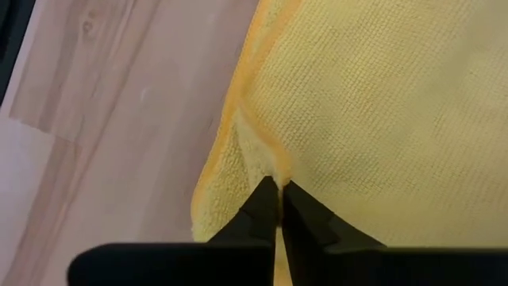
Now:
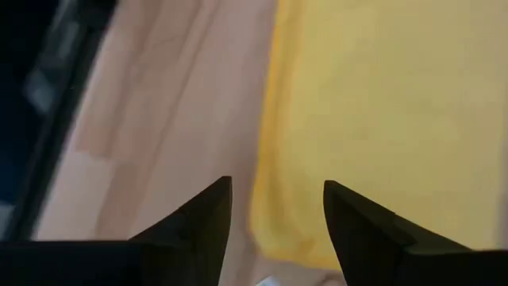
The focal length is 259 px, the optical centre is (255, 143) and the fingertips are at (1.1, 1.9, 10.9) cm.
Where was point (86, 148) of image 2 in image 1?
[20, 116]
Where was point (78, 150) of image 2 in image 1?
[11, 117]
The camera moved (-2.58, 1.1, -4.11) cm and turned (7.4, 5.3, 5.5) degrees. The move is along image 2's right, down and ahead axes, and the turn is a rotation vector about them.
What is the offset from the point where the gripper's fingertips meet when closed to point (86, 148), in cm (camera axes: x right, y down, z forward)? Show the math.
Match in image 1: (20, 116)
Lens distortion: small
With the camera's turn undone = (20, 116) rotated by (-7.4, -5.3, -5.5) degrees = (-28, 175)
Parallax in x = -28 - 86 = -114 px
Pixels from centre = -28 - 255 = -283 px
Depth = (focal length · move right - pixels from centre · move ahead) / parallax = (259 · (-2.58) - (-283) · (-4.11)) / (-114) = (-668.22 - 1163.13) / (-114) = -1831.35 / (-114) = 16.1 cm
Right of the camera ≈ -10.7 cm
Down from the camera ≈ 0.3 cm
Offset = (right, down, depth) - fingertips = (-10.7, 0.3, 16.1) - (1.1, 1.9, 10.9) = (-11.8, -1.6, 5.2) cm
Between the fingers? no
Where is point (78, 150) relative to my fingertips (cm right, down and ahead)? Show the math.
Match in image 1: (11, 117)
Lens distortion: small
With the camera's turn undone = (11, 117) rotated by (-7.4, -5.3, -5.5) degrees = (-39, 177)
Parallax in x = -39 - 78 = -117 px
Pixels from centre = -39 - 255 = -294 px
Depth = (focal length · move right - pixels from centre · move ahead) / parallax = (259 · (-2.58) - (-294) · (-4.11)) / (-117) = (-668.22 - 1208.34) / (-117) = -1876.56 / (-117) = 16.0 cm
Right of the camera ≈ -11.1 cm
Down from the camera ≈ 0.4 cm
Offset = (right, down, depth) - fingertips = (-11.1, 0.4, 16.0) - (1.1, 1.9, 10.9) = (-12.2, -1.5, 5.1) cm
Between the fingers? no
